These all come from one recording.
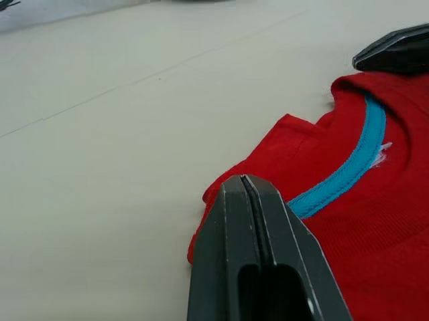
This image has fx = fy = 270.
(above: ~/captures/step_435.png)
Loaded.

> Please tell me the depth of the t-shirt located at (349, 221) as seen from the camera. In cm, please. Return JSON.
{"result_cm": 9.2}
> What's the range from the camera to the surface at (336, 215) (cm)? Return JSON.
{"result_cm": 9.4}
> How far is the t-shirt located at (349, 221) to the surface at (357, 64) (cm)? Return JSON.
{"result_cm": 13.1}
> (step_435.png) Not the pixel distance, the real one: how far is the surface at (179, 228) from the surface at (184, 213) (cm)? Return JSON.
{"result_cm": 0.8}
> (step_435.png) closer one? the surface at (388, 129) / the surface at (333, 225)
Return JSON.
{"result": "surface at (333, 225)"}
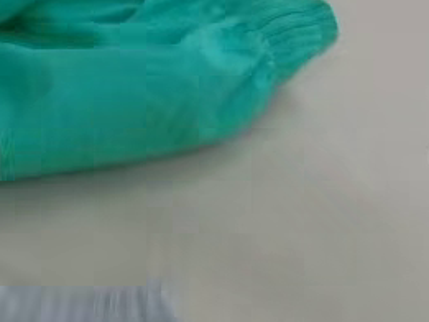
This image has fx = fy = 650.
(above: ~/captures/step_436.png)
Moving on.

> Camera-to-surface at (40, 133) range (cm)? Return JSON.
{"result_cm": 19.8}
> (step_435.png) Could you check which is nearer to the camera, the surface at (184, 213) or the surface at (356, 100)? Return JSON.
{"result": "surface at (184, 213)"}
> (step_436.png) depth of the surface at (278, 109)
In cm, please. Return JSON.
{"result_cm": 21.9}
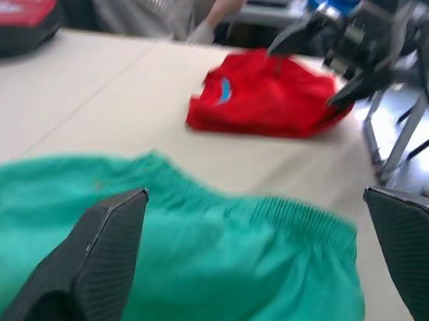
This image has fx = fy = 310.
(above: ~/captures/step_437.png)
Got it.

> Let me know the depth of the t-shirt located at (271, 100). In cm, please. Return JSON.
{"result_cm": 43.7}
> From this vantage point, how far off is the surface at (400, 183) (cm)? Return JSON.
{"result_cm": 33.9}
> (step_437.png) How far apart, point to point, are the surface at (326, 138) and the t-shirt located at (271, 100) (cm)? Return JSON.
{"result_cm": 9.3}
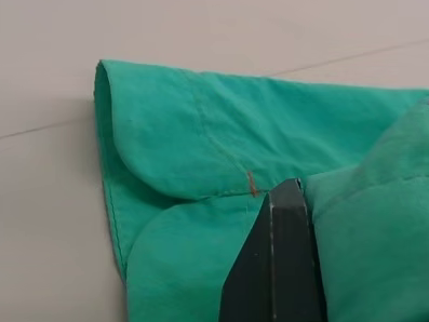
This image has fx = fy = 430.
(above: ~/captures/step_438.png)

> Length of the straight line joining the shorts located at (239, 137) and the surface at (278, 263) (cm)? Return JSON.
{"result_cm": 10.1}
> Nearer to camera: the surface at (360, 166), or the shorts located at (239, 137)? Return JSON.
{"result": "surface at (360, 166)"}
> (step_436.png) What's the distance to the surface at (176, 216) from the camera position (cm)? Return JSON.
{"result_cm": 18.9}
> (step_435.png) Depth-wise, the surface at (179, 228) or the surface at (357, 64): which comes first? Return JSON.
{"result": "surface at (179, 228)"}
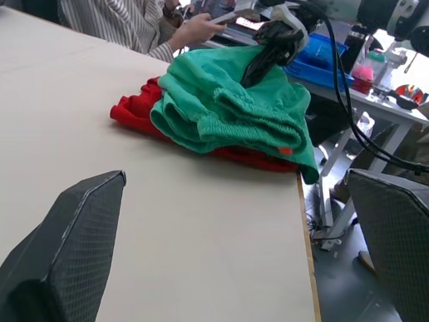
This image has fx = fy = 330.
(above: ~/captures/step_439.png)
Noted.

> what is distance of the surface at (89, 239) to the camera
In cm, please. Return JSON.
{"result_cm": 7.2}
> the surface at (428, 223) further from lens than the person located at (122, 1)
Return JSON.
{"result": false}
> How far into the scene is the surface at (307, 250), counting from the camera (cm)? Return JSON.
{"result_cm": 29.2}
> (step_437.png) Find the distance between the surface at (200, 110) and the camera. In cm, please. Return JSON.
{"result_cm": 43.0}
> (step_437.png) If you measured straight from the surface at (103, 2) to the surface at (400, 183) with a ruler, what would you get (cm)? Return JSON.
{"result_cm": 92.1}
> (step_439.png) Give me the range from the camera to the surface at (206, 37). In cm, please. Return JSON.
{"result_cm": 99.9}
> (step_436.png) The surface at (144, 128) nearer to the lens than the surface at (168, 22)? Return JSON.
{"result": true}
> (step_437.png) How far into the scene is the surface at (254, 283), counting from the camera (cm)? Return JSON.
{"result_cm": 19.4}
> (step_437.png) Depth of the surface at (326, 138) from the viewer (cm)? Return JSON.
{"result_cm": 42.2}
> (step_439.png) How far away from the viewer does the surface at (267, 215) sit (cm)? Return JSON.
{"result_cm": 31.5}
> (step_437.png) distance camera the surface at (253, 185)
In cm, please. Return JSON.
{"result_cm": 33.0}
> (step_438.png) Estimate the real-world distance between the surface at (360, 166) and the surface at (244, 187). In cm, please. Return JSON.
{"result_cm": 7.3}
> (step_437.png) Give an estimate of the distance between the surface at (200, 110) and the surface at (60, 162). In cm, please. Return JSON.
{"result_cm": 19.3}
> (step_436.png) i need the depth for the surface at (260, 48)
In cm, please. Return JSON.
{"result_cm": 21.3}
